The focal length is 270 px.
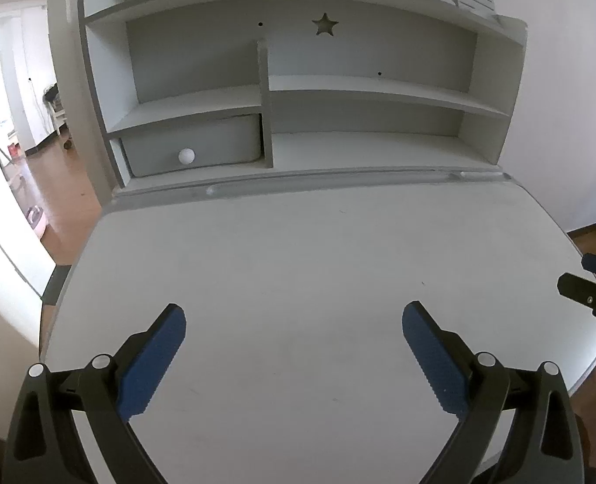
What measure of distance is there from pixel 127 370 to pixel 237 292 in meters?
0.18

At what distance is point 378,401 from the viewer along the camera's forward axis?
0.17 m

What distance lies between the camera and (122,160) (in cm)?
35.4

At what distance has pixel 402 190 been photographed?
0.36 meters

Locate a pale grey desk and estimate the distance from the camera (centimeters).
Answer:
(290, 252), 27.8 centimeters

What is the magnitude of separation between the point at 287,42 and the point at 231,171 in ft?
0.84

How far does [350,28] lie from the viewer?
0.37m

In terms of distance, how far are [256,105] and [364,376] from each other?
0.34 metres

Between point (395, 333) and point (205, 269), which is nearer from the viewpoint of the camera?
point (395, 333)

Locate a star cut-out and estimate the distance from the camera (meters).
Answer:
(325, 25), 0.360 meters

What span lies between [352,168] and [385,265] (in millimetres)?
196

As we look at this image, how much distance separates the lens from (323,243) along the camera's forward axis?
287 millimetres

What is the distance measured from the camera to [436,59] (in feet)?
1.35

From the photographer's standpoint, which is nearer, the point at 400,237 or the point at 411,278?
the point at 411,278

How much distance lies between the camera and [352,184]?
37.2 cm

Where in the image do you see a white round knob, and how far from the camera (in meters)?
(186, 156), 0.365 meters

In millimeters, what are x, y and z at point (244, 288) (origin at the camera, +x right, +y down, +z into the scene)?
(-50, 44, 246)

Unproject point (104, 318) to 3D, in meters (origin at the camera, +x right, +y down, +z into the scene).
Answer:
(-0.193, 0.079, 0.210)

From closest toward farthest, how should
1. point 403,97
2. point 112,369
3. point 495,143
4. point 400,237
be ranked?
point 112,369
point 400,237
point 403,97
point 495,143

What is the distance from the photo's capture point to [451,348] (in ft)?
0.24
